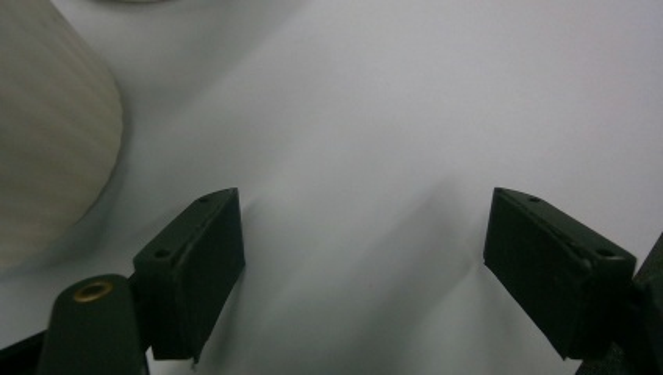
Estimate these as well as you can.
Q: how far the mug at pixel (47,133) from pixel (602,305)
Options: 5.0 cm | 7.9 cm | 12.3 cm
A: 12.3 cm
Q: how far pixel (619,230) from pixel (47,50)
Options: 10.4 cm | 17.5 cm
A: 17.5 cm
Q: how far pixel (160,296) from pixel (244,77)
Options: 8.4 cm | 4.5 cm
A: 8.4 cm
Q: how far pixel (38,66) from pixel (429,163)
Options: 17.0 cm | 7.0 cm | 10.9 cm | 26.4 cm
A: 10.9 cm
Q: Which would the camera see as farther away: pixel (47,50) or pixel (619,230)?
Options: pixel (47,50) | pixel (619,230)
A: pixel (619,230)
